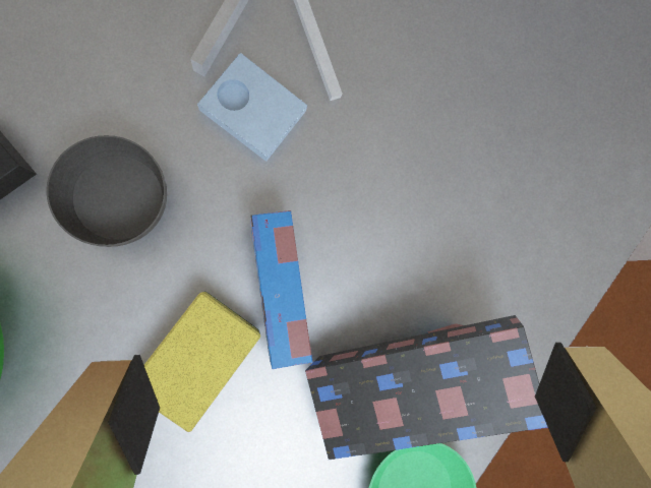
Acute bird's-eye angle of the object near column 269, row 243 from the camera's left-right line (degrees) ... 82°
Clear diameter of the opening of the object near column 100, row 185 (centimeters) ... 8.9 centimetres
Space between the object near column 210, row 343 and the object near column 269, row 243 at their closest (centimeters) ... 0.5 centimetres
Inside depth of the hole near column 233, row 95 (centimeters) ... 1.1 centimetres
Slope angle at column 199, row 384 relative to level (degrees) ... 0°
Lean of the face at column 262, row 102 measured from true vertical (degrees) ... 90°
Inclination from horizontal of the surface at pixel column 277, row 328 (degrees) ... 0°
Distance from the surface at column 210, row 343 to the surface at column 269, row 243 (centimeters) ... 9.6 centimetres
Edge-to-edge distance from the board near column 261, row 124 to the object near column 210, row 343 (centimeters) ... 13.3 centimetres
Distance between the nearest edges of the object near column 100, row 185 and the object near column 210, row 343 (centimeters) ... 6.6 centimetres
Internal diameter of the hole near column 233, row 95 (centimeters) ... 2.9 centimetres
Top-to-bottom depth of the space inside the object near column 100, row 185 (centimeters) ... 3.5 centimetres
